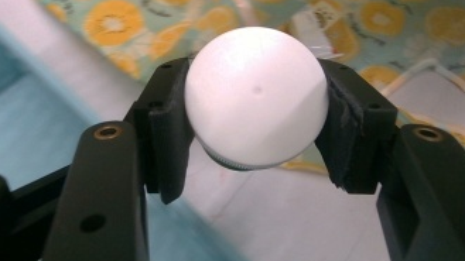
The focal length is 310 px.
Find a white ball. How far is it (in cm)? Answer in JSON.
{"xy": [256, 96], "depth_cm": 7.7}
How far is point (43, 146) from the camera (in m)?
0.230
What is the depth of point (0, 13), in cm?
26.8
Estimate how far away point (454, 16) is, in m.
0.301
